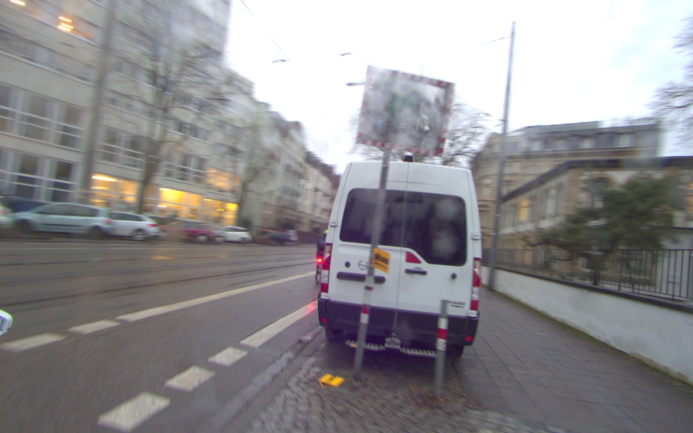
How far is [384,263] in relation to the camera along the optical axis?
12.2 ft

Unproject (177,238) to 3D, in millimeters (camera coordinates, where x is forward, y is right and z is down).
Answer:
(23557, -11106, 1414)

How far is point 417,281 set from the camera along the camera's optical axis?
4.32m

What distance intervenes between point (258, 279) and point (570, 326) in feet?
26.2

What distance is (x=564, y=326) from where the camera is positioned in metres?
8.05

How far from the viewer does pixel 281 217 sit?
5816cm

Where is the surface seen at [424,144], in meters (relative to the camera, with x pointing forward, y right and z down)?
(3.61, 0.78, -0.69)

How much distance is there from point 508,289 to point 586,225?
6856mm

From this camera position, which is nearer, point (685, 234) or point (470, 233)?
point (470, 233)

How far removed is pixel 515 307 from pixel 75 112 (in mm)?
31242

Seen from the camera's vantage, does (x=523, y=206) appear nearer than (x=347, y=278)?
No

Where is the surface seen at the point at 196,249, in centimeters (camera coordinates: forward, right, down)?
(1869, -785, 166)

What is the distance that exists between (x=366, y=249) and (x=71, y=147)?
28448 mm

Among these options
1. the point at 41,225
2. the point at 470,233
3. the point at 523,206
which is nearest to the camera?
the point at 470,233

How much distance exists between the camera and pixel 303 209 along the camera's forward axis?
72.8m

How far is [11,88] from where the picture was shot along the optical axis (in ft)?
72.9

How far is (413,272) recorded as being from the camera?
432cm

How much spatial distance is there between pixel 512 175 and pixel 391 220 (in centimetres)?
5233

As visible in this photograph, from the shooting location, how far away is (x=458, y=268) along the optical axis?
14.2 feet

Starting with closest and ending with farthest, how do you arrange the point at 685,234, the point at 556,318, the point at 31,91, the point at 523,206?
the point at 556,318 → the point at 685,234 → the point at 31,91 → the point at 523,206

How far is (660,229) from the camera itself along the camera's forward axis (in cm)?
1450

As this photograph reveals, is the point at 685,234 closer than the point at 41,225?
No

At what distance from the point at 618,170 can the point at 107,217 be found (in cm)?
2849
